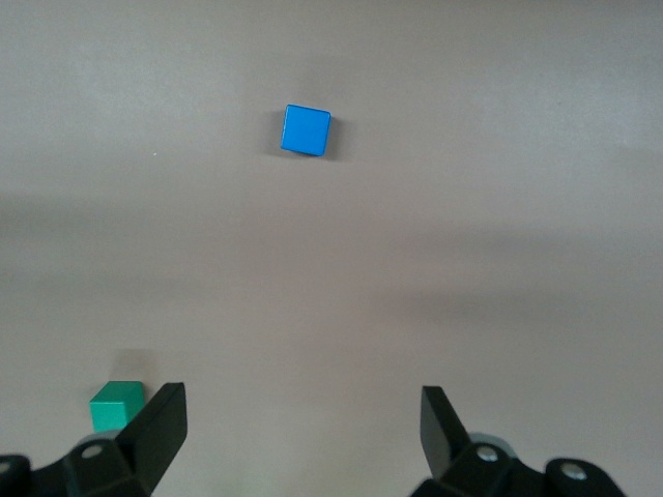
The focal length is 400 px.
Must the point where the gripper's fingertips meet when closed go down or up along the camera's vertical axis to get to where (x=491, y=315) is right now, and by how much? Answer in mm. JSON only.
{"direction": "down", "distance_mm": 31}

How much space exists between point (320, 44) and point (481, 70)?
0.19 metres

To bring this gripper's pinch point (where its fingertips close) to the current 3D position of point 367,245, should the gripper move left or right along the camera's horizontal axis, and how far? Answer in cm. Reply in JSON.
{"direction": "right", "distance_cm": 5.5}

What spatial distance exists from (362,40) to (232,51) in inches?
6.03

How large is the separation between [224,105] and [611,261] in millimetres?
548

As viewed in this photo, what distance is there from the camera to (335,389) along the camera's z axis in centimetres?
58.9

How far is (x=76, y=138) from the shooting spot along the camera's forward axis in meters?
0.49

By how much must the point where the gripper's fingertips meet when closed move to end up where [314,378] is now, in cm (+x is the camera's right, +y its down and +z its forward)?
(-1.8, 12.7, 42.0)

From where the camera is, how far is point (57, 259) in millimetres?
535

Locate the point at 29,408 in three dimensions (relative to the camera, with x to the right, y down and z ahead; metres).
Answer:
(-0.455, 0.237, 0.594)

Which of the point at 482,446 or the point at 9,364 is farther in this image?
the point at 9,364

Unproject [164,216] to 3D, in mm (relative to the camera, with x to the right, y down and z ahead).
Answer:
(-222, -43, 521)

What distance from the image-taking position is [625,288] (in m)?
0.55

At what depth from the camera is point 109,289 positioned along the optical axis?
0.55m

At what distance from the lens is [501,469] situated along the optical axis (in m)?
0.10

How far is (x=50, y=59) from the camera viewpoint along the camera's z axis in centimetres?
47.1

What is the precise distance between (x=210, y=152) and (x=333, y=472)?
1.685ft

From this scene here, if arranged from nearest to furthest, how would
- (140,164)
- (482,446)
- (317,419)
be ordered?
1. (482,446)
2. (140,164)
3. (317,419)

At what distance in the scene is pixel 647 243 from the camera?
533mm

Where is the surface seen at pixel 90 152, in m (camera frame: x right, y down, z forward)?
(-0.306, -0.123, 0.500)

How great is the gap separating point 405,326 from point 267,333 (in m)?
0.19

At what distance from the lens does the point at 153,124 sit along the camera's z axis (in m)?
0.49

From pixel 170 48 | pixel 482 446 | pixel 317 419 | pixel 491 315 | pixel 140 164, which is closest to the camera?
pixel 482 446

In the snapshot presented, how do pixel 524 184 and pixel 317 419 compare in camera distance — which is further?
pixel 317 419

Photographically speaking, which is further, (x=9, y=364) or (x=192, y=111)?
(x=9, y=364)

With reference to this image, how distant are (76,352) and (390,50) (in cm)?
59.0

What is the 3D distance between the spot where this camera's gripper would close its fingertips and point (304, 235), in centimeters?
37.4
